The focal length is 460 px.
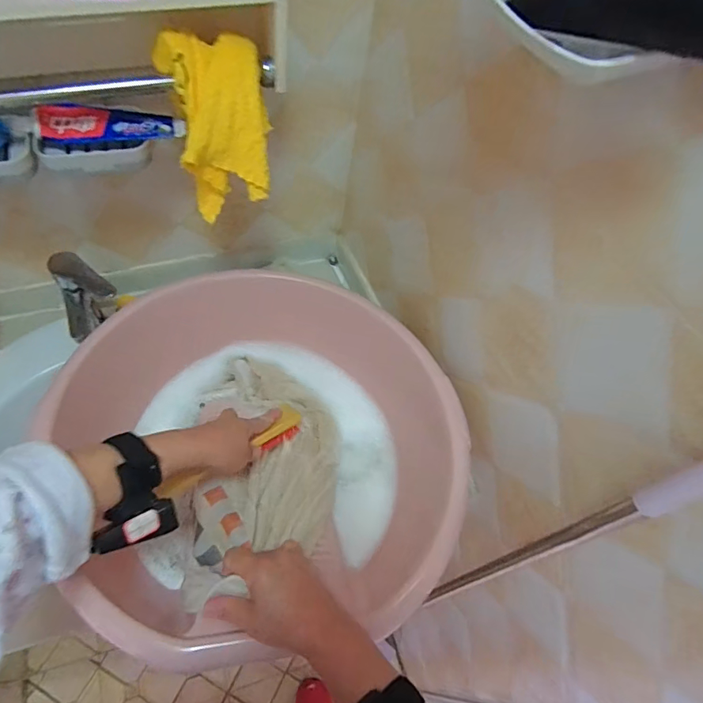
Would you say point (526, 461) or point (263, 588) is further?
point (526, 461)

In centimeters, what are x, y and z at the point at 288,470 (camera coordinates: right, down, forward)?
(-7.9, 14.6, 54.0)

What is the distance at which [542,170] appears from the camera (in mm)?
422

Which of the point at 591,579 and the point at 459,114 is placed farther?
the point at 459,114

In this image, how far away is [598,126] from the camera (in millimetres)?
364

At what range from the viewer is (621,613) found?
432mm

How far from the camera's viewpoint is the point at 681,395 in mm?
343

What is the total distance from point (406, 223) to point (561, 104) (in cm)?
28.8

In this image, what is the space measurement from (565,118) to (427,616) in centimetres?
85.3

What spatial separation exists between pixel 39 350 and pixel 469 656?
882 millimetres

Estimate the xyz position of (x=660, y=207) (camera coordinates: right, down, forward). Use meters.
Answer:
(0.200, -0.092, 0.330)

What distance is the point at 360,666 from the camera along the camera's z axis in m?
0.330

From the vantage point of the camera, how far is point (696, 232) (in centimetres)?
31.3

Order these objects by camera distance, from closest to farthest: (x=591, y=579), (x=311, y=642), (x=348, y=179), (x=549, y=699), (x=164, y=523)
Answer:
(x=311, y=642)
(x=164, y=523)
(x=591, y=579)
(x=549, y=699)
(x=348, y=179)

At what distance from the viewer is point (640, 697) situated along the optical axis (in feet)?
1.433

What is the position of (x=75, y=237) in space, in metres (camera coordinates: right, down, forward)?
(-0.431, -0.175, 0.682)

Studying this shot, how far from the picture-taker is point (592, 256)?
1.269 ft

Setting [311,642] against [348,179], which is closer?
[311,642]

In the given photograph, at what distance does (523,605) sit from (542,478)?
7.94 inches

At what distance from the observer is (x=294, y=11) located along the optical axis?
576mm

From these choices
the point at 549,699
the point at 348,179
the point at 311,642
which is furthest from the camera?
the point at 348,179

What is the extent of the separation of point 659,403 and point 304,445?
37.6 centimetres

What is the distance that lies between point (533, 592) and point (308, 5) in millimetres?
754
